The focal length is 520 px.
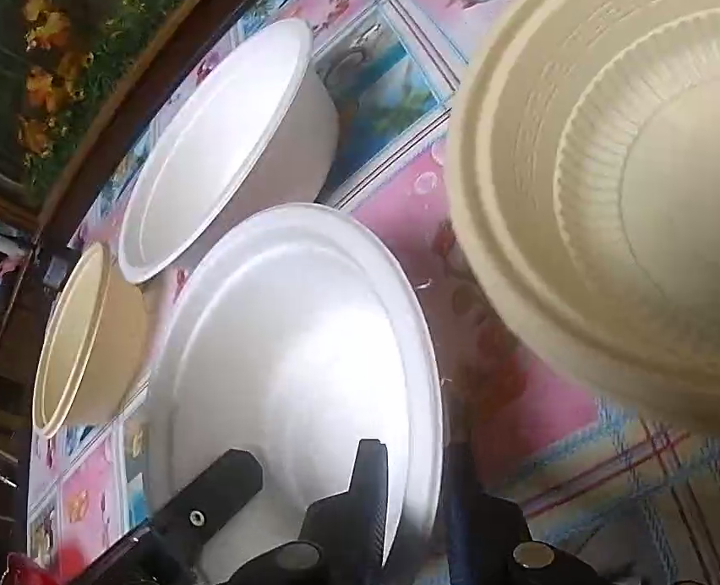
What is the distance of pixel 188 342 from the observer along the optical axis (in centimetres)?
18.7

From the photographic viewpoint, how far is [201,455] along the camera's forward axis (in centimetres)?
18.0

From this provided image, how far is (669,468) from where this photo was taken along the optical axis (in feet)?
0.333

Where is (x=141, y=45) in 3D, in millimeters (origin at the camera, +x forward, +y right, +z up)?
(1121, -557, 620)

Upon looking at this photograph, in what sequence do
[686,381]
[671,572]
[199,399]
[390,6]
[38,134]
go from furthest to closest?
[38,134] > [390,6] > [199,399] > [671,572] > [686,381]

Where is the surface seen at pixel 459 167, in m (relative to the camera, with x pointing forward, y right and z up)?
(0.120, 0.023, 0.030)

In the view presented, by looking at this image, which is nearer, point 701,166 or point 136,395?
point 701,166

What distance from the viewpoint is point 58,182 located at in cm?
131.2

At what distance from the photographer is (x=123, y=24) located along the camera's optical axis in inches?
43.08

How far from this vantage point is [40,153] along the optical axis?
1.261 m

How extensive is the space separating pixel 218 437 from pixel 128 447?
0.508ft

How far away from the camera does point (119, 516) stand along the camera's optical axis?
28.2 cm

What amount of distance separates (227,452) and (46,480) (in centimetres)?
38.4

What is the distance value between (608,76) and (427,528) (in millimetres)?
134

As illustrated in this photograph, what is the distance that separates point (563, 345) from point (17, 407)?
2452 mm

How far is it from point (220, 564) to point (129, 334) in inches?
8.00

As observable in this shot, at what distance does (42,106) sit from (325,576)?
1.480m

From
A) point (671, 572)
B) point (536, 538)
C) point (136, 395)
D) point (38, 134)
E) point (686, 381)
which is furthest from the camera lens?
point (38, 134)

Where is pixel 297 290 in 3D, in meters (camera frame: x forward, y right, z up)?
(0.171, -0.021, 0.001)

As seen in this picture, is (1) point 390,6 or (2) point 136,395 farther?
(2) point 136,395

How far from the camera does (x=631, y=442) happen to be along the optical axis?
0.111 m

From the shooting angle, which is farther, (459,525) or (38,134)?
(38,134)

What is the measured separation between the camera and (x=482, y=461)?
13.8 cm
